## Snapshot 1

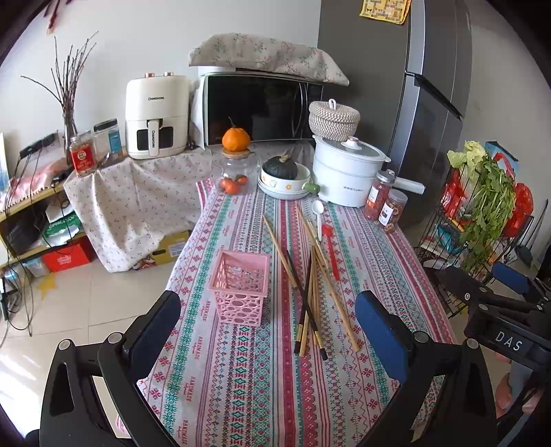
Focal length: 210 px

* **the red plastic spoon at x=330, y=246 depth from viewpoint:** 495 mm.
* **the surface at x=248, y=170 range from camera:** 643 mm.
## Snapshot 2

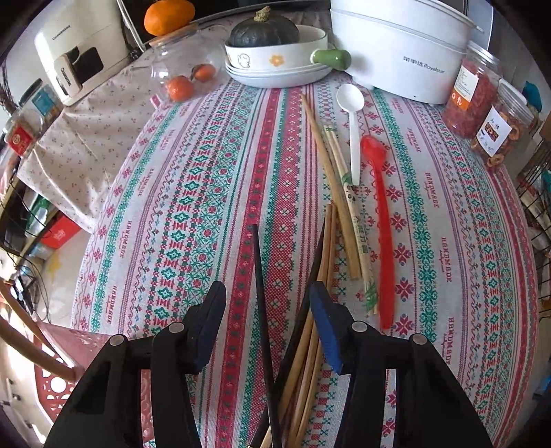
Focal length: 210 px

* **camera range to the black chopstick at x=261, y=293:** 150 mm.
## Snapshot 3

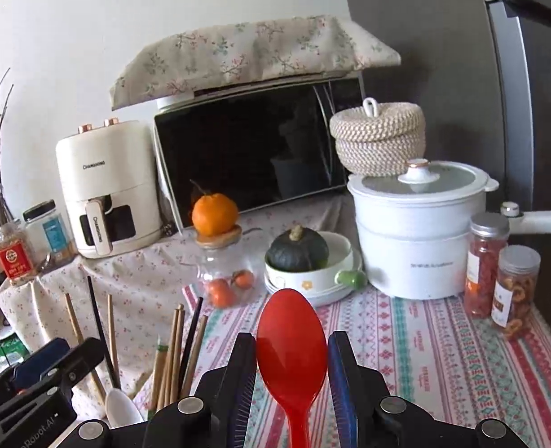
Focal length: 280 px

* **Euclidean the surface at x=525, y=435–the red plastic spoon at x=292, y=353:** 320 mm.
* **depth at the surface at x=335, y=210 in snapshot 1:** 622 mm.
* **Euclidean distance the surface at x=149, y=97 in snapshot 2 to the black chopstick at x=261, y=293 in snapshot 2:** 523 mm.
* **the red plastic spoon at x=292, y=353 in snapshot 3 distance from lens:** 111 mm.
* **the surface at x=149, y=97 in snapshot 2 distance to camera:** 377 mm.
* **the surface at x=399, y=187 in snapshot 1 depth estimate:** 634 mm.
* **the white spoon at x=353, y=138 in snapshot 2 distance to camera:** 187 mm.
